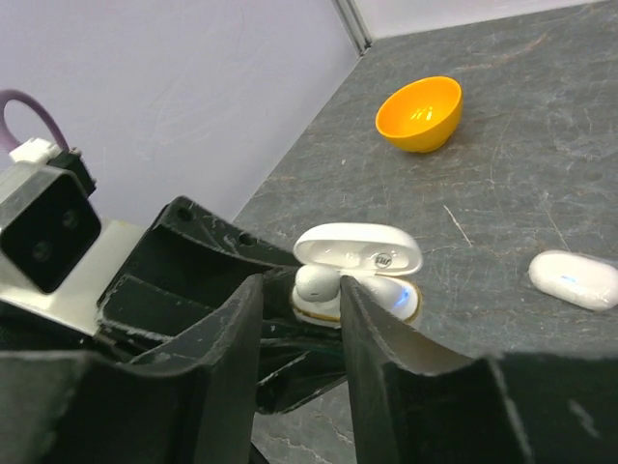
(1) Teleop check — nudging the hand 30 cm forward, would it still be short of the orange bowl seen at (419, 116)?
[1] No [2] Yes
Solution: [2] Yes
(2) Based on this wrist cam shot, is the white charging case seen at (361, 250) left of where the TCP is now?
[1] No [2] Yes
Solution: [1] No
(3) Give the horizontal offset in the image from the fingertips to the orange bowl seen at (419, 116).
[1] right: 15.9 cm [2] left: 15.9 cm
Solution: [1] right: 15.9 cm
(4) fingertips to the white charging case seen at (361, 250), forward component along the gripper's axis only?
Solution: 1.2 cm
